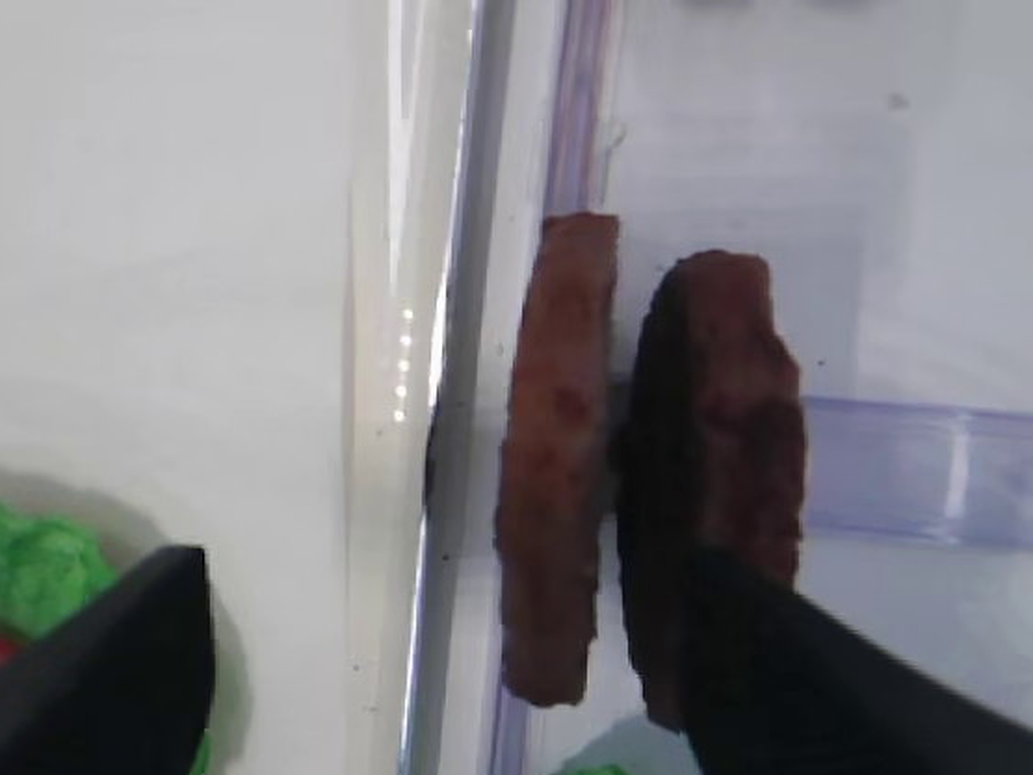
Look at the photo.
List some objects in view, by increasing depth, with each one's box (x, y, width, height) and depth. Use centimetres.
brown sausage: [496, 214, 123, 492], 13.6 cm
brown sausage: [617, 251, 189, 478], 13.6 cm

